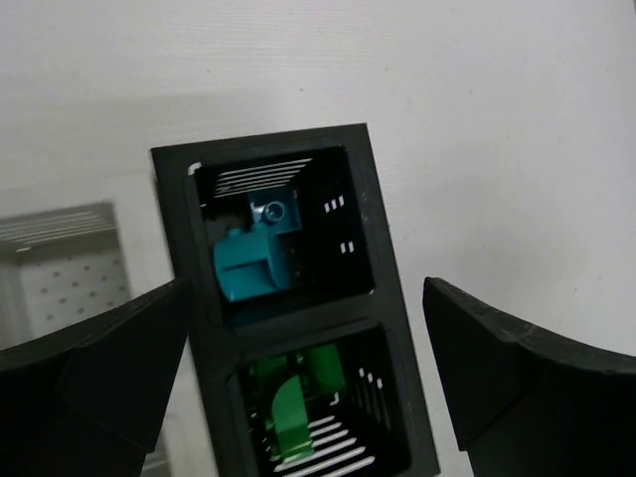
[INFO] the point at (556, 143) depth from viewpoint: 412mm
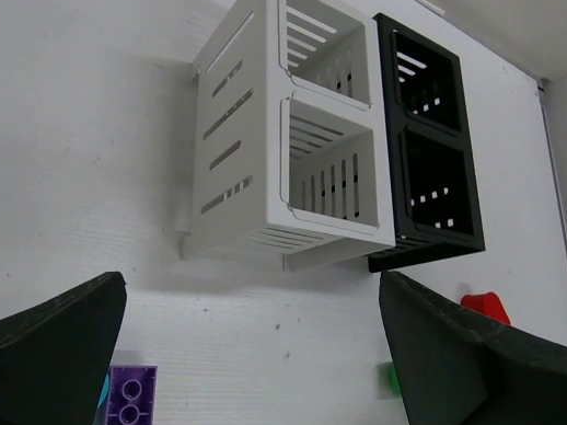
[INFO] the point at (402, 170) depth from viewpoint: 322mm
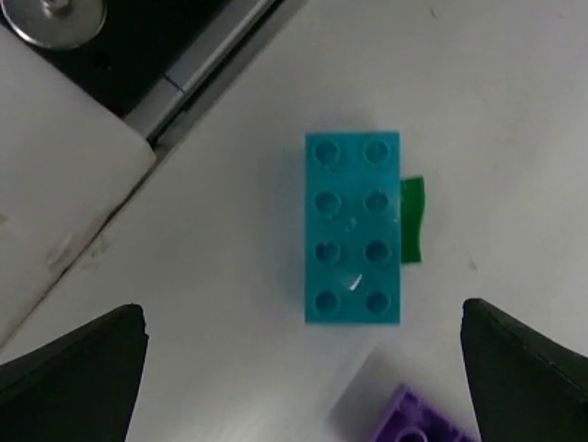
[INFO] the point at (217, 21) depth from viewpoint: 204mm
